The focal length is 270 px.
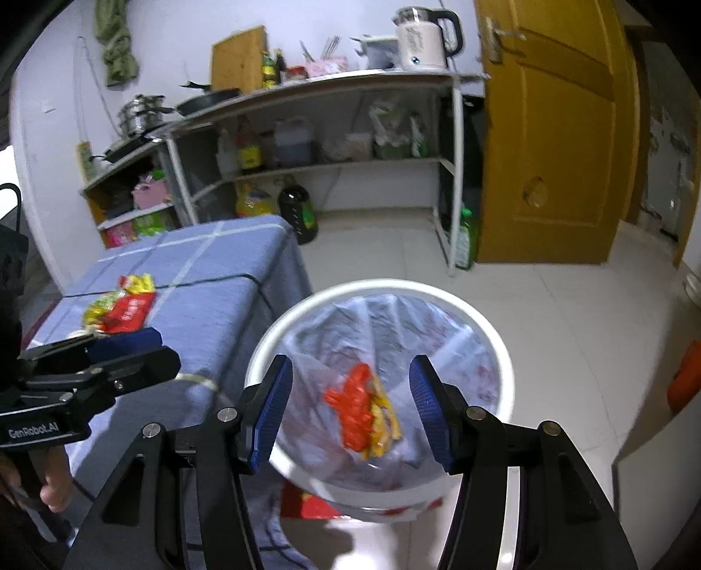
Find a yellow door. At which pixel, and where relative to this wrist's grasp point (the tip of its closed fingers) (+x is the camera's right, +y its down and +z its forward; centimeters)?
(548, 144), offset (71.6, -57.5, 52.9)

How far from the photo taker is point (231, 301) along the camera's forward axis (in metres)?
0.291

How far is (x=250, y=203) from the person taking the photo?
115.8 cm

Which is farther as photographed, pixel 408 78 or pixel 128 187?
pixel 128 187

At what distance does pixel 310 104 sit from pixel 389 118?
15.15 inches

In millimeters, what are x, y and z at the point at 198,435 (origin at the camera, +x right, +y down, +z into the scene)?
(-48, 45, 68)

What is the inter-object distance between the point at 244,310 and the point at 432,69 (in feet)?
2.490

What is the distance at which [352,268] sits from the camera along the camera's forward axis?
1077 millimetres

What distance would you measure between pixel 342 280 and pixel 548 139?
3.187 feet

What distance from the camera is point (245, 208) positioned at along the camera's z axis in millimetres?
1181

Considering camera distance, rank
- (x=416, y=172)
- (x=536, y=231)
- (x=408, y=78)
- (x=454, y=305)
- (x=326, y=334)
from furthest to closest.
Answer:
1. (x=416, y=172)
2. (x=536, y=231)
3. (x=408, y=78)
4. (x=326, y=334)
5. (x=454, y=305)

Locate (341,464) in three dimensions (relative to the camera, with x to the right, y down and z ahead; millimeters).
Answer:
(-9, 186, 254)

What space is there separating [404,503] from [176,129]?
1153 millimetres

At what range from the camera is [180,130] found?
2.485 feet

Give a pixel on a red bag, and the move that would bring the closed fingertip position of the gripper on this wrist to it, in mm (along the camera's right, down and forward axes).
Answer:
[355, 412], offset (8, 119, 207)

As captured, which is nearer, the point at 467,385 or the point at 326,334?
the point at 467,385

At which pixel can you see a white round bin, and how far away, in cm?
[500, 348], 21.9 cm

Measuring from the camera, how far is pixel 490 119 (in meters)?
0.657

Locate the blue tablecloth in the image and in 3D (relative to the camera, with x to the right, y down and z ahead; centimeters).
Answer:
(210, 272), at (-19.8, -3.3, 34.9)

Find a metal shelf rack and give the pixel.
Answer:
(332, 162)

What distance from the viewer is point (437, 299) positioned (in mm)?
288

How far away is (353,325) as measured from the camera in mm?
333

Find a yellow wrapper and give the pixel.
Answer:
[384, 423]
